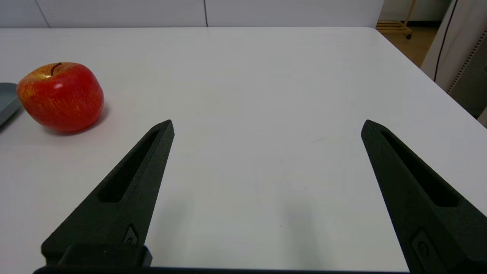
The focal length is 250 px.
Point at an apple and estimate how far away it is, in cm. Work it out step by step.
Position in the image: (61, 97)
Edges: (46, 65), (79, 132)
Apparent size = sqrt((79 - 46)^2 + (132 - 65)^2) = 75 px
Real size: about 7.9 cm
Distance = focal length * real size / apparent size = 250 * 7.9 / 75 = 26.3 cm
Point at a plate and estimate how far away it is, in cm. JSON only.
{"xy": [7, 102], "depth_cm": 31.1}
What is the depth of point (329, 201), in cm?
20.0
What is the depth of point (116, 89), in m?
0.36
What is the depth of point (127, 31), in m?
0.58
